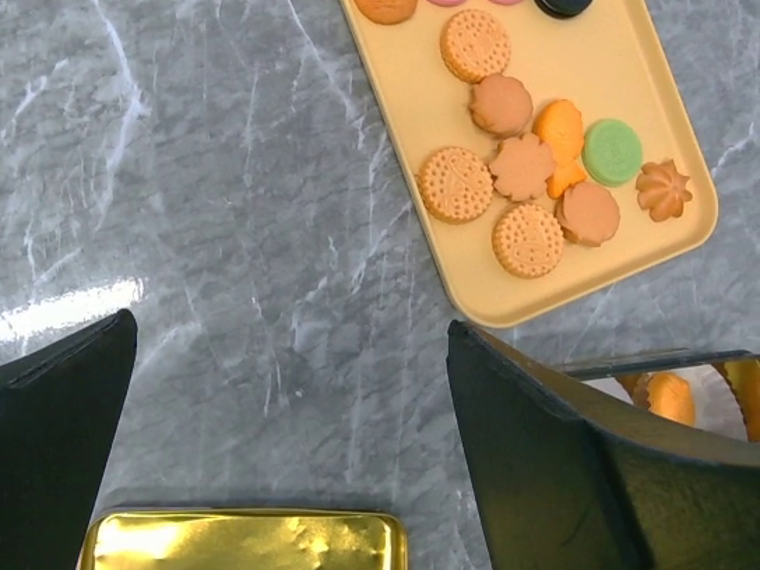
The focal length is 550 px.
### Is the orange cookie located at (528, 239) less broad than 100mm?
yes

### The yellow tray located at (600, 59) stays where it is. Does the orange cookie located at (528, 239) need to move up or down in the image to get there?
up

